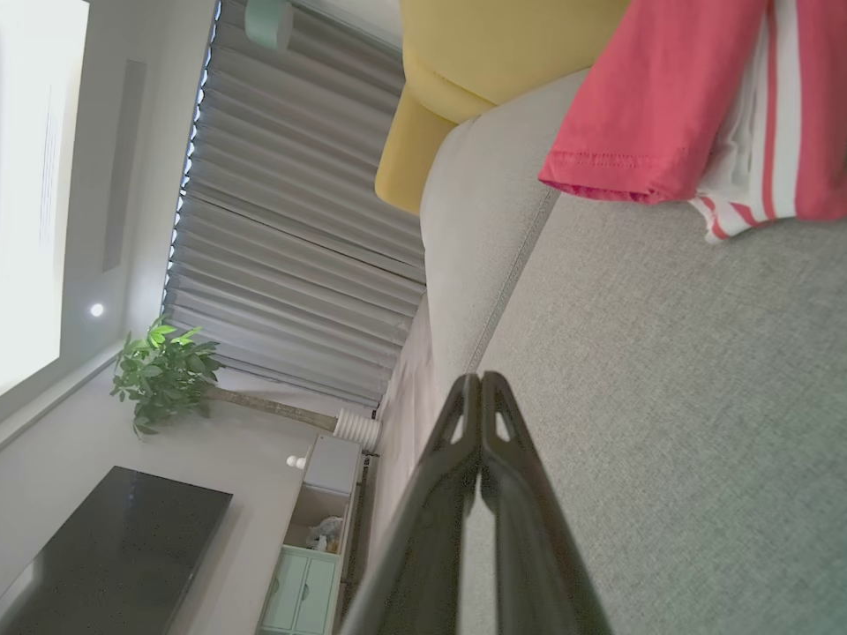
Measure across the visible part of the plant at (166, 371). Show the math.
Real size: about 70.0 cm
Edges: (150, 434), (175, 337)
Apparent size = sqrt((175 - 150)^2 + (434 - 337)^2) = 100 px
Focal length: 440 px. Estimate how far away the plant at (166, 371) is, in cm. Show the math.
Depth = focal length * real size / apparent size = 440 * 70.0 / 100 = 308.0 cm
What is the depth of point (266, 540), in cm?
262.6
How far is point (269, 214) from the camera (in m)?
3.439
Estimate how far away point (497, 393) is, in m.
0.095
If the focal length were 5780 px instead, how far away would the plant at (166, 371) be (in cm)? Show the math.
Depth = focal length * real size / apparent size = 5780 * 70.0 / 100 = 4046.0 cm
